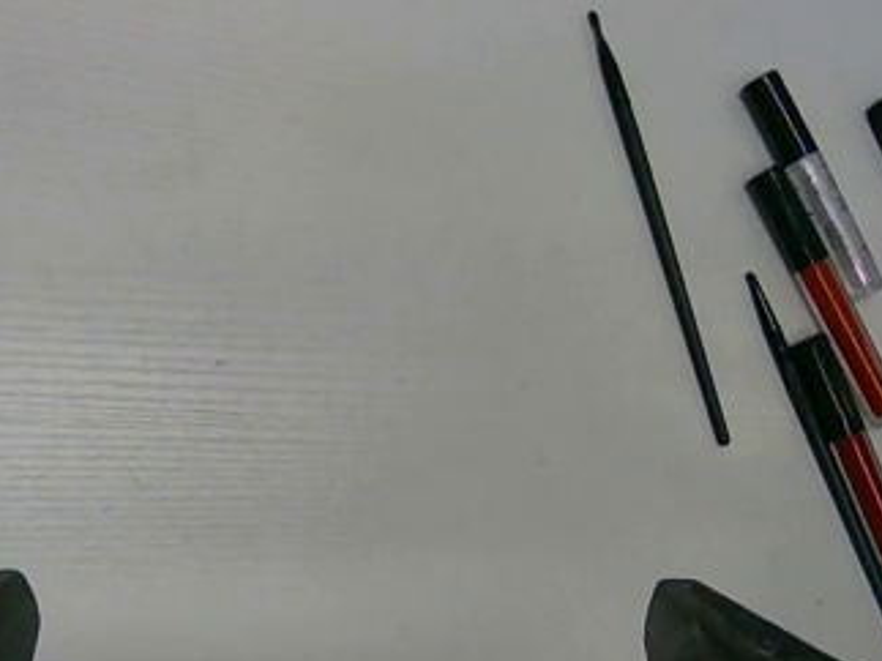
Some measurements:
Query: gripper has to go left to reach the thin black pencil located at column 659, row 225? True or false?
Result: False.
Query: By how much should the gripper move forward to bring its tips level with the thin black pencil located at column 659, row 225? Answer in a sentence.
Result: The approach depth from the fingertips to the thin black pencil located at column 659, row 225 is about 0.226 meters.
